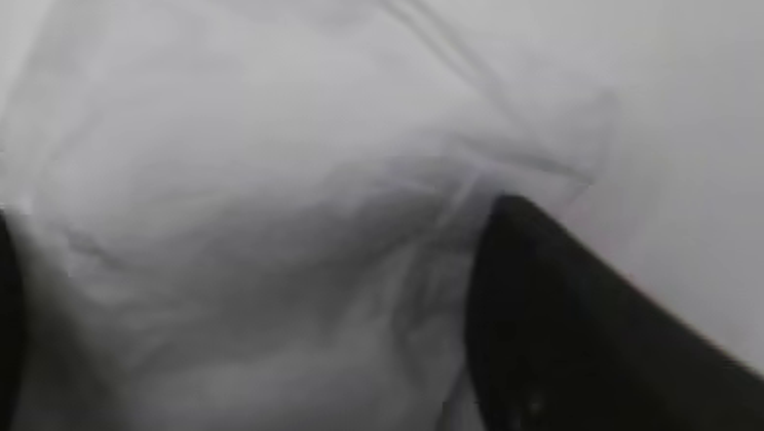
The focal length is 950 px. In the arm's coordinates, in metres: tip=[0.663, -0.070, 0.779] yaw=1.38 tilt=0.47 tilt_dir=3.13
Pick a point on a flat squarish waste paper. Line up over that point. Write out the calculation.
Flat squarish waste paper: at (256, 219)
Where the gripper would land: (250, 286)
Offset right in the image ≈ 0.001 m
Offset up in the image ≈ 0.009 m
Image right, in the arm's axes = (cos(yaw), sin(yaw)) = (cos(1.38), sin(1.38)) = (0.190, 0.982)
Image up, in the arm's axes = (-sin(yaw), cos(yaw)) = (-0.982, 0.190)
Move = offset right * image right + offset up * image up = 0.001 * (0.190, 0.982) + 0.009 * (-0.982, 0.190) = (-0.009, 0.003) m
New position = tip + move = (0.663, -0.070) + (-0.009, 0.003) = (0.654, -0.067) m
Length of the move = sqrt((-0.009)^2 + 0.003^2) = 0.009 m
Lined up already (within 0.02 m)? 0.009 < 0.02, so yes
